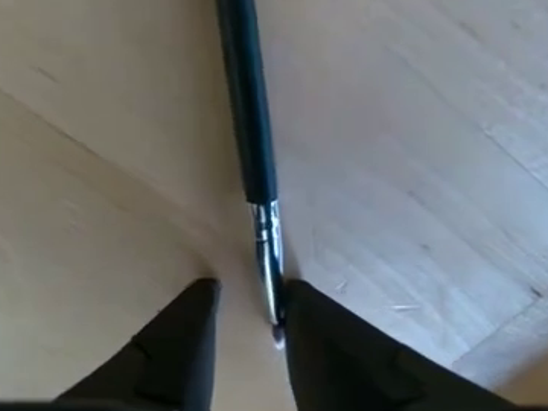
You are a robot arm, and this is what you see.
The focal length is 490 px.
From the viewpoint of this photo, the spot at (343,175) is 97 millimeters away.
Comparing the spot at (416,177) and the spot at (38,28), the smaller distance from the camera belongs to the spot at (38,28).
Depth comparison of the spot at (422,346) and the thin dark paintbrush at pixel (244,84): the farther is the spot at (422,346).
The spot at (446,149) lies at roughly 97 millimeters from the camera.
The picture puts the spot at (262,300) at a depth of 109 millimeters.
